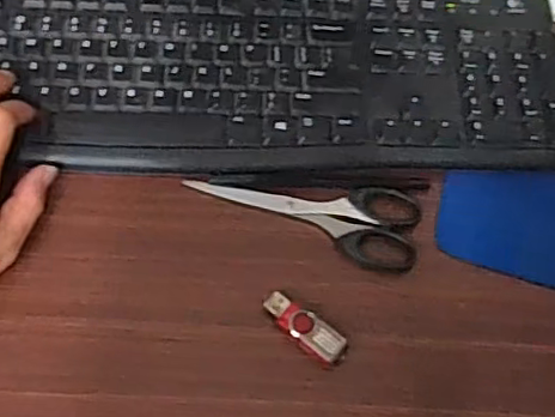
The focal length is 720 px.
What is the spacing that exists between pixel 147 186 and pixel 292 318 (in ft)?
0.428

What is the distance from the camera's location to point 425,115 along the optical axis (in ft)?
1.624

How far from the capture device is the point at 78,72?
1.579 feet

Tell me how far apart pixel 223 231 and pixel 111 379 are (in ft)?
0.370

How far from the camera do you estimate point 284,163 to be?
18.76 inches

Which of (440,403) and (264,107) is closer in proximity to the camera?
(440,403)

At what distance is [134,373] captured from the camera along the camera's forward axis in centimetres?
41.3

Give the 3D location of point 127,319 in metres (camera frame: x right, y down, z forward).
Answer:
(-0.090, 0.066, 0.430)

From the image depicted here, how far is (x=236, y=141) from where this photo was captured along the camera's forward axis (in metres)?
0.479

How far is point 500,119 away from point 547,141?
0.117ft

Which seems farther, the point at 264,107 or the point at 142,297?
the point at 264,107

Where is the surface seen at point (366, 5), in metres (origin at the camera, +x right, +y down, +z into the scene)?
(0.066, -0.150, 0.526)

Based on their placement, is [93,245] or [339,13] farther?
[339,13]

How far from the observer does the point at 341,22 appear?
0.519 meters

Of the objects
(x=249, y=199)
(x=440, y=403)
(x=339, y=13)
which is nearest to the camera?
(x=440, y=403)

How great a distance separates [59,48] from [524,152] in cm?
32.8

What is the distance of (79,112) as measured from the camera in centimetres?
47.4

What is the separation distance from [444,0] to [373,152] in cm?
14.2

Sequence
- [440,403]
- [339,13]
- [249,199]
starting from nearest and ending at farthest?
1. [440,403]
2. [249,199]
3. [339,13]

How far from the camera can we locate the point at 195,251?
0.455m

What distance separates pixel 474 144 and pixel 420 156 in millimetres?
38

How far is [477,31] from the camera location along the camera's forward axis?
1.730 ft

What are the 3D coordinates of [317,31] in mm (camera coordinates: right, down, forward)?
(29, -127, 513)
